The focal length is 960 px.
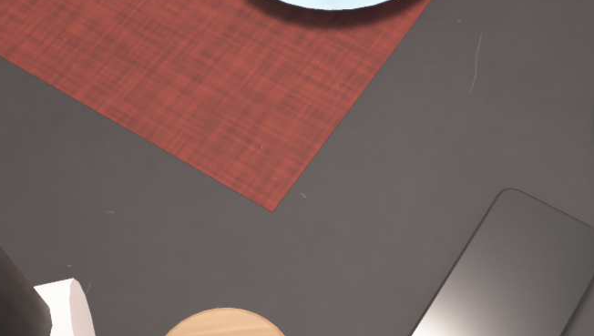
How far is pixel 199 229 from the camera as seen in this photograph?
24.47 inches

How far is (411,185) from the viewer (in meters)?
0.63

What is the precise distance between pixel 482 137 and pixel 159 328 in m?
0.25

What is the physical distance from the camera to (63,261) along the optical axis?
0.61 meters

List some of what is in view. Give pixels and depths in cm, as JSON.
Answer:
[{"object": "phone", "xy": [501, 303], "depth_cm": 57.7}]

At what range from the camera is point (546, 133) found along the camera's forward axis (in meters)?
0.64

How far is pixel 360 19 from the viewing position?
0.70 meters

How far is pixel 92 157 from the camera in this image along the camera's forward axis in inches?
25.74

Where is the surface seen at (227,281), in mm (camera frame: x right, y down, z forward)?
(-44, 72, 602)

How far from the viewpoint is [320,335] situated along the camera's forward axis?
58.1 centimetres

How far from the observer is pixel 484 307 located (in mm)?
576

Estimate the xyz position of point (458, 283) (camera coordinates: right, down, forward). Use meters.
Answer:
(0.098, 0.070, 0.585)
